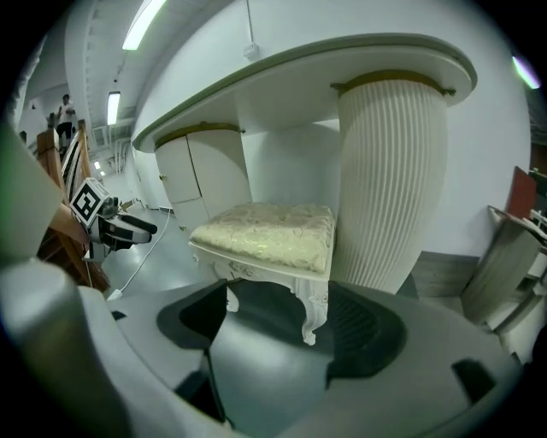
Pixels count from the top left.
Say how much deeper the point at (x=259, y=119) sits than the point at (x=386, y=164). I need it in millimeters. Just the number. 245
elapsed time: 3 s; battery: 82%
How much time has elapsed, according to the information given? 3 s
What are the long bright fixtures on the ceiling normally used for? They are normally used to light up the room.
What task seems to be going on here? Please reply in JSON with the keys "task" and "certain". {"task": "moving or positioning a piece of furniture at a vanity table", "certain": false}
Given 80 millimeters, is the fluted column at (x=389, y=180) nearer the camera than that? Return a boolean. False
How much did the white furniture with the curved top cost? Can't tell from the photo.
